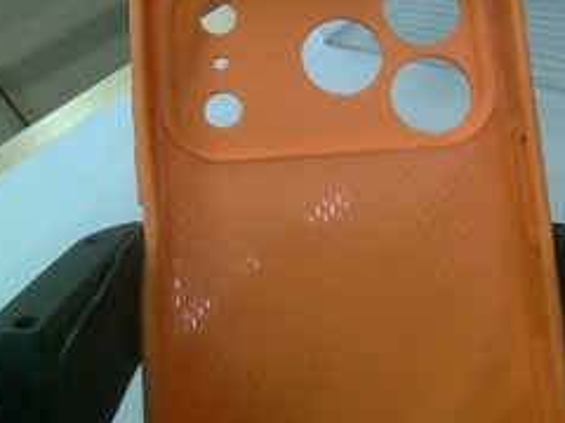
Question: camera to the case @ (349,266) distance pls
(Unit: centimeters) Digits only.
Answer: 8.7

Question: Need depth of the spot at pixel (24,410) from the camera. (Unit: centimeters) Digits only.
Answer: 6.1

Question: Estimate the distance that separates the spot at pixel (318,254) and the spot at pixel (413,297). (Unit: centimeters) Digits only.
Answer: 1.7

